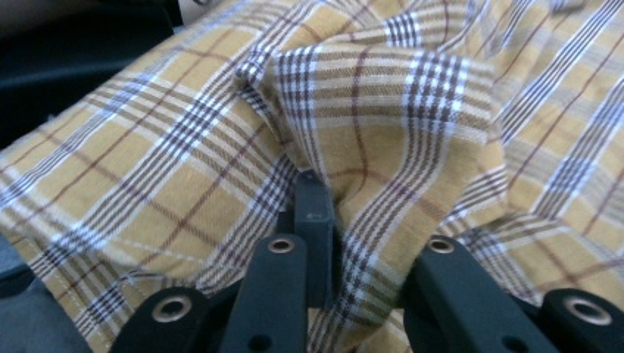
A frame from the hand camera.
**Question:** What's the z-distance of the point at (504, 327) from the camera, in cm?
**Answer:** 5.1 centimeters

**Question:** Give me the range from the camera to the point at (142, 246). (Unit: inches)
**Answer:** 3.9 inches

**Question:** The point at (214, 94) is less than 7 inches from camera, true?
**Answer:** Yes

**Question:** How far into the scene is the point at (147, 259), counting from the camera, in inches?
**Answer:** 3.8 inches

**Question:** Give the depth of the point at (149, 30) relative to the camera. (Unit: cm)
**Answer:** 22.7 centimeters

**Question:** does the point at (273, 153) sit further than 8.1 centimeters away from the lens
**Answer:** Yes

